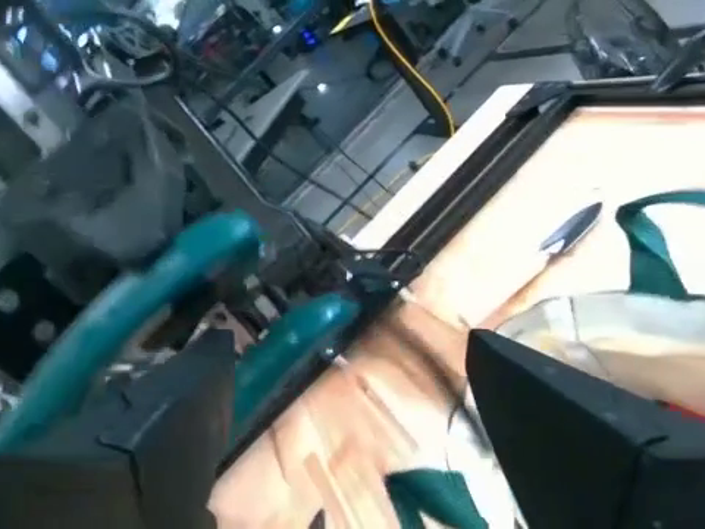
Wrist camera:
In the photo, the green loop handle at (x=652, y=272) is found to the right of the gripper.
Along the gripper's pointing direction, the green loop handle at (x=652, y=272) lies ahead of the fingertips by 7.2 cm.
